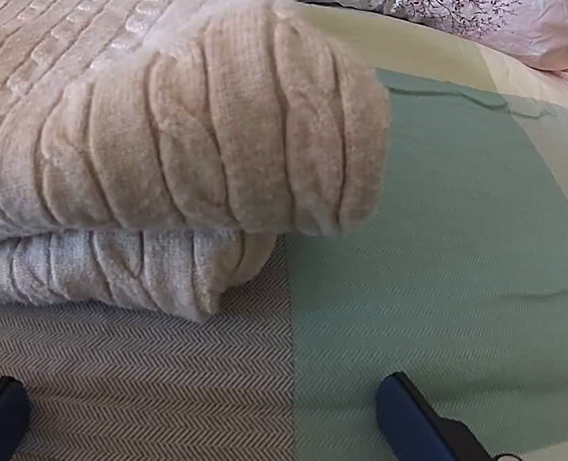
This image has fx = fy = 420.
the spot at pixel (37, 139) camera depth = 7.8 cm.
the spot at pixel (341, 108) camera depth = 8.2 cm.
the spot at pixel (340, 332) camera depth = 12.4 cm.
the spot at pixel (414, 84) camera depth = 24.5 cm.
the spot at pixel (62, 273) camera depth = 9.9 cm.
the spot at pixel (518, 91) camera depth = 26.6 cm.
